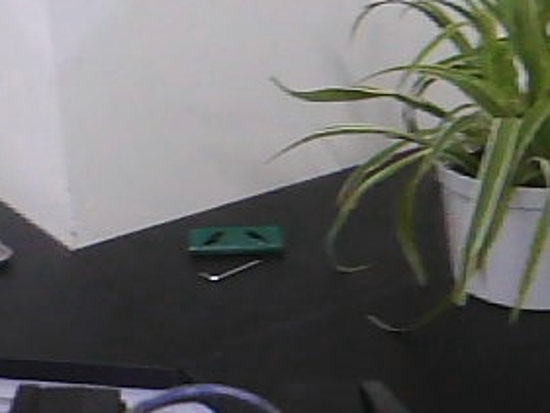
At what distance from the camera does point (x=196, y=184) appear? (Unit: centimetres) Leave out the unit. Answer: 115.2
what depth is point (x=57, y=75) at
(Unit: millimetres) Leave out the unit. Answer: 1000
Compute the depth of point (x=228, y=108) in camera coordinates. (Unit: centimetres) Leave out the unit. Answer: 114.9
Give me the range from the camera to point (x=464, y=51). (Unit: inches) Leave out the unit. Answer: 37.1
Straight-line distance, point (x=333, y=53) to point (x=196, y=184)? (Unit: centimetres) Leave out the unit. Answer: 24.8
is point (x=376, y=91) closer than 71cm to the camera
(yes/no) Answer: No
